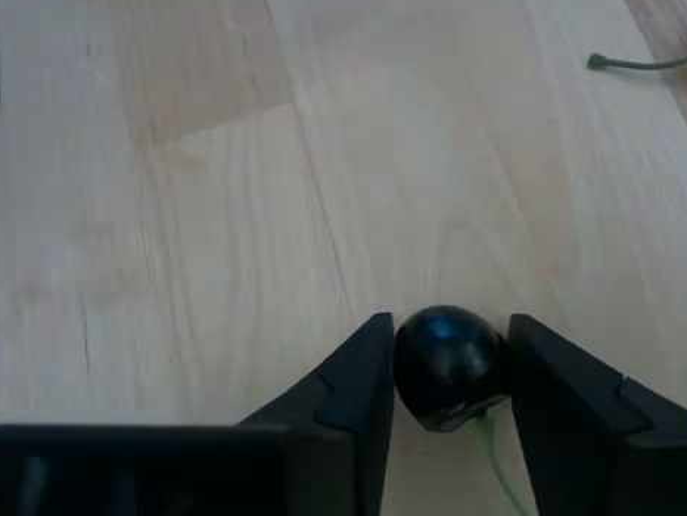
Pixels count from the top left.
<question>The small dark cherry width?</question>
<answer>2.3 cm</answer>
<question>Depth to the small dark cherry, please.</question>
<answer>8.8 cm</answer>
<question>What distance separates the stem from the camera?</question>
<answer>12.2 cm</answer>
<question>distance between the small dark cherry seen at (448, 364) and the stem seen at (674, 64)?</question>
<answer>9.9 cm</answer>
